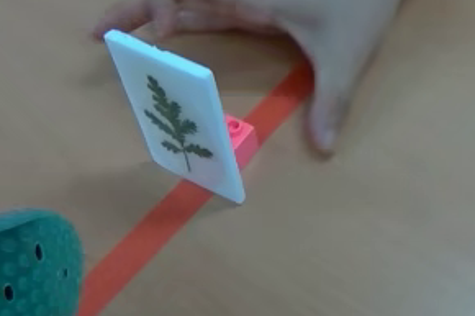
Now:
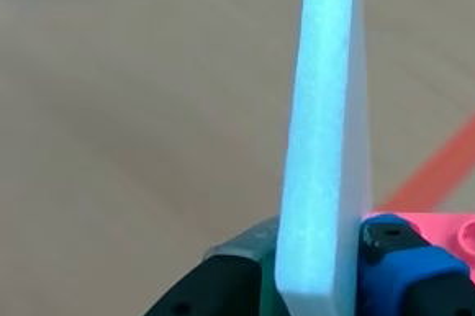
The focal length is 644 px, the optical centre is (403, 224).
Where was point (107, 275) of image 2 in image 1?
[107, 129]
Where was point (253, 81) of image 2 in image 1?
out of view
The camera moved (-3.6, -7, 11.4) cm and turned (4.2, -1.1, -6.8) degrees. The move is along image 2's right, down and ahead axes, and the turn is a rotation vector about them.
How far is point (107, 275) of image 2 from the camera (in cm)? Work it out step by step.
Match in image 1: (107, 129)
Lens distortion: small
Corrected for the turn = (107, 129) rotated by (-4.2, 1.1, 6.8) degrees = (135, 144)
Shift in y = 144 - 275 = -131 px
Pixels from centre = 144 - 224 = -80 px
Depth = (focal length × move down - pixels from centre × move ahead) / shift = (644 × (-7) - (-80) × 11.4) / (-131) = (-4508 - (-912)) / (-131) = -3596 / (-131) = 27.5 cm
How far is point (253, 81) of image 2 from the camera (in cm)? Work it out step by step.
Match in image 1: out of view, so can't triangulate
Estimated depth ≈ 34.6 cm
